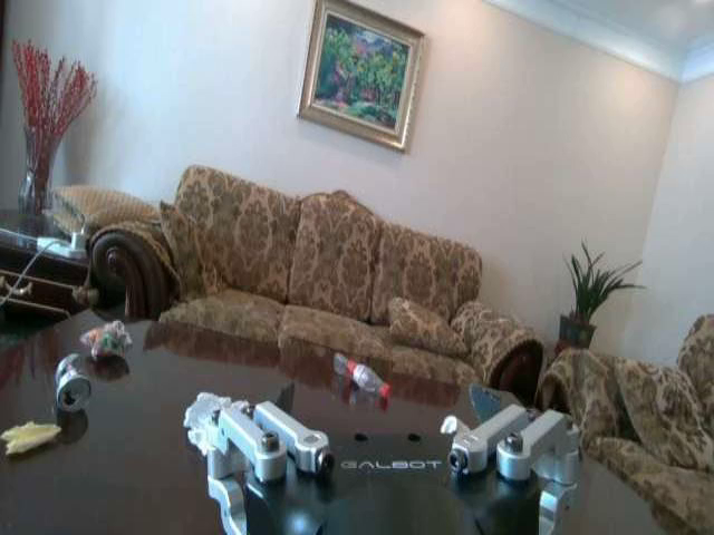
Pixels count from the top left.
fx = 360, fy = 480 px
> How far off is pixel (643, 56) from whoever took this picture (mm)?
Approx. 2928 mm.
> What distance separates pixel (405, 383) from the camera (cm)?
Approx. 134 cm.
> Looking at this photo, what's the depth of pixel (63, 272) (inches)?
Approx. 64 in.
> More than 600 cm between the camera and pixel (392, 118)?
No.
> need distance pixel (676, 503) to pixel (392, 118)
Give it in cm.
Approx. 219 cm.
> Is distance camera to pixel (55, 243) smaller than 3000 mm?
Yes.
